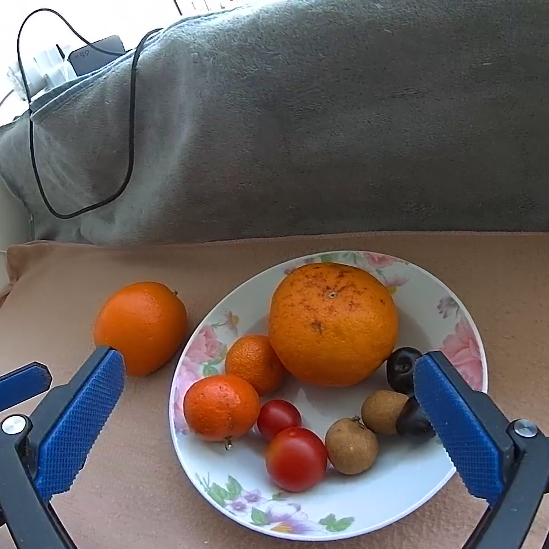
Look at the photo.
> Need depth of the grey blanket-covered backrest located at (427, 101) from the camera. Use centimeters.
I'd estimate 16.8 cm.
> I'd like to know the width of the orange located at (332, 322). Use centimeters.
I'd put it at 6.8 cm.
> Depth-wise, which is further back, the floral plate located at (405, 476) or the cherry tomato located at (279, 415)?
The cherry tomato lies farther out.
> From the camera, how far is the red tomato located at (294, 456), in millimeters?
It's about 144 mm away.
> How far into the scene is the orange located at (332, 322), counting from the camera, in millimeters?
Roughly 164 mm from the viewpoint.
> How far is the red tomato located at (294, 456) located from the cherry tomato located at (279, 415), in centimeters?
Best guess: 3.1 cm.
